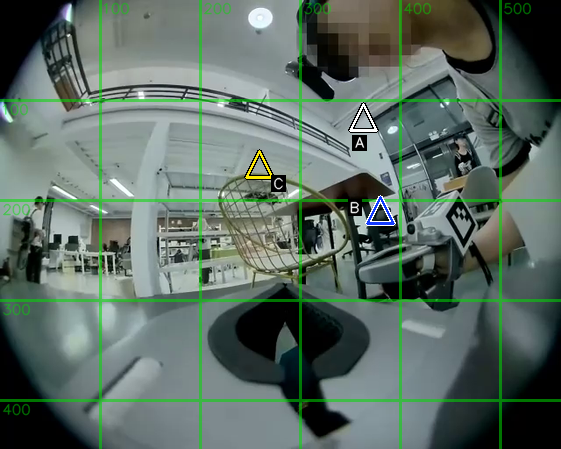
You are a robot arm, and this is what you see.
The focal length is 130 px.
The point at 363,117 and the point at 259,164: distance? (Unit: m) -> 4.16
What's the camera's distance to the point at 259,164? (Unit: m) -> 3.20
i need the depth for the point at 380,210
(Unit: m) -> 3.11
